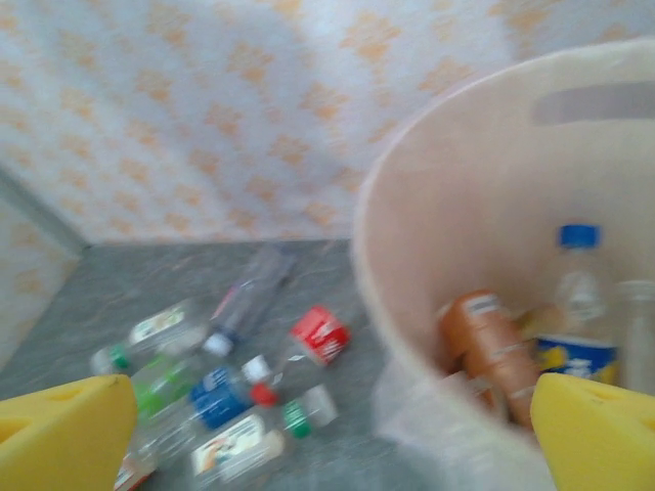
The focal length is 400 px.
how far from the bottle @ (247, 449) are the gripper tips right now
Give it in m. 0.367 meters
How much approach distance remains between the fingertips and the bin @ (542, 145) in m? 0.239 meters
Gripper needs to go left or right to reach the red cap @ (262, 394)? Left
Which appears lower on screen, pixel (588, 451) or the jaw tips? Pixel (588, 451)
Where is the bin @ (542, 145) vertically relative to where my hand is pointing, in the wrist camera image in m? Up 0.006 meters
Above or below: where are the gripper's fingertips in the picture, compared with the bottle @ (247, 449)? Above
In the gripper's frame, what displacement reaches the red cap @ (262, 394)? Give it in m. Left 0.079 meters, then down 0.282 meters, then forward 0.264 meters
